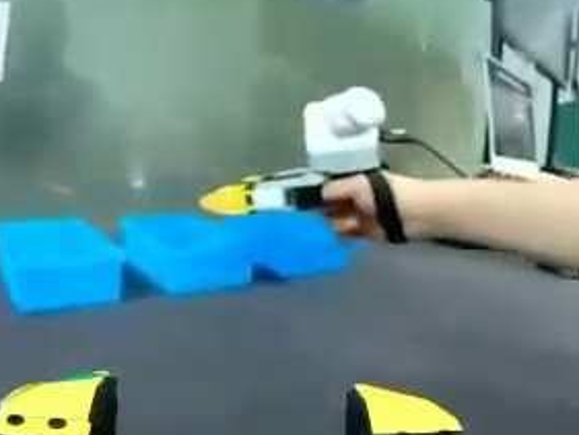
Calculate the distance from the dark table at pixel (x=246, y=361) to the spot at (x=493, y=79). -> I'd say 82.7 cm.
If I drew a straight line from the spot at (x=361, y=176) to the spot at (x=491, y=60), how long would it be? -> That's roughly 67.5 cm.
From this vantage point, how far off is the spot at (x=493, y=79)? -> Maybe 86.0 cm.
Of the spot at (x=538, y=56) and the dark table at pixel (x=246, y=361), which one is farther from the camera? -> The farther one is the spot at (x=538, y=56).
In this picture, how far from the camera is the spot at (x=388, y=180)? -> 39.4 cm from the camera.
